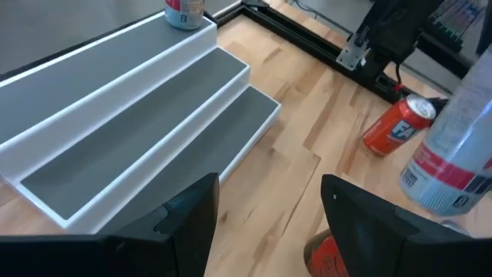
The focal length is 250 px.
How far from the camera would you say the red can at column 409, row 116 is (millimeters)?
414 millimeters
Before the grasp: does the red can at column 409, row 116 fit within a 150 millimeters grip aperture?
yes
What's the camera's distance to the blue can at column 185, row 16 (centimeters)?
36.0 centimeters
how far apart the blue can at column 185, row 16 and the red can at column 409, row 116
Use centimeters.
39.1 centimeters
